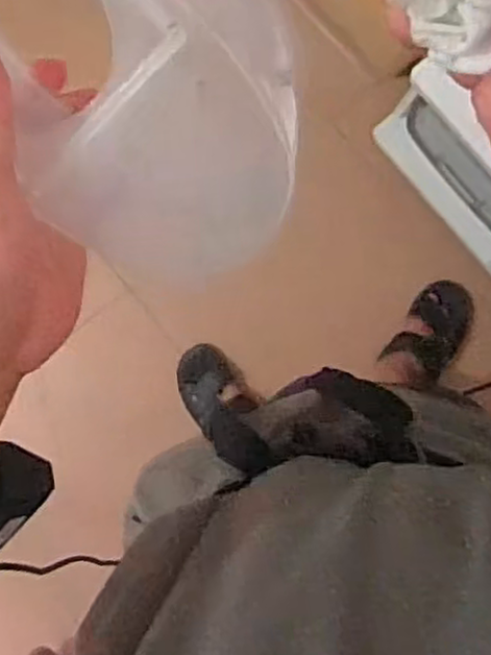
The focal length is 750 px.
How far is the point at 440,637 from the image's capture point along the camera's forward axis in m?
0.339

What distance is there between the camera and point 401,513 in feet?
1.442

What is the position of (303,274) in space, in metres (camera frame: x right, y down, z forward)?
(0.125, -0.118, 1.672)

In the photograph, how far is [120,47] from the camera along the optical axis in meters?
0.229

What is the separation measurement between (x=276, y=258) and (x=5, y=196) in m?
1.470

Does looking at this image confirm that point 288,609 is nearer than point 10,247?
No

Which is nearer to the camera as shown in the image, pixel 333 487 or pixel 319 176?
pixel 333 487

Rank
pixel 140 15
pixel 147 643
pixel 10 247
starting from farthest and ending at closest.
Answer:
pixel 147 643 > pixel 10 247 > pixel 140 15

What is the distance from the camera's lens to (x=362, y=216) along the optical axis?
1534 mm

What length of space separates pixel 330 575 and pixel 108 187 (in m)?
0.240

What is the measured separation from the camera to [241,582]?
401 millimetres

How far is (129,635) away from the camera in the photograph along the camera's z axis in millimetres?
379

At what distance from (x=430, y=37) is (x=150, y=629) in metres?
0.299

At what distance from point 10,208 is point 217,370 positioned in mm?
1162

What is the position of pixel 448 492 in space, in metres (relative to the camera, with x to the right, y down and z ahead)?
(0.119, 0.098, 0.463)

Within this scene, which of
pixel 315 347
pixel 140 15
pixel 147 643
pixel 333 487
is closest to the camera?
pixel 140 15

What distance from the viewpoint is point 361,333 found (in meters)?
1.646

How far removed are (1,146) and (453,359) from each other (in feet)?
4.194

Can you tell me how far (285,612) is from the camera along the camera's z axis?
0.367 metres

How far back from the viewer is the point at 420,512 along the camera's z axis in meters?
0.441

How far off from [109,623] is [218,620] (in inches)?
2.63

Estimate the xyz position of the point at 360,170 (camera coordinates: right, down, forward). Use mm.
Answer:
(220, -308, 1482)

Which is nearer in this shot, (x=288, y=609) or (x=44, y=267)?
(x=44, y=267)
